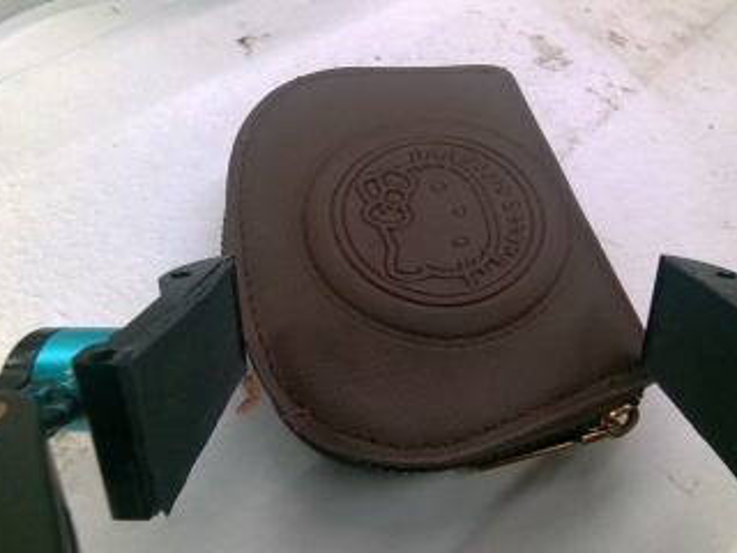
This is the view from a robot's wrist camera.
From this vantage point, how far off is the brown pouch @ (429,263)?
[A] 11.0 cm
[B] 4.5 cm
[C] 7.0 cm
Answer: A
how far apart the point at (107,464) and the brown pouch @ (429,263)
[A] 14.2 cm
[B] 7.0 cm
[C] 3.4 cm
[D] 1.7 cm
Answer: B
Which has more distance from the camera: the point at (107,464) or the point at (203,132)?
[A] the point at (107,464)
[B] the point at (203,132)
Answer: B
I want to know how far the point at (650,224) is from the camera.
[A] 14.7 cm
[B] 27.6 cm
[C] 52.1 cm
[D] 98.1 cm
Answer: A
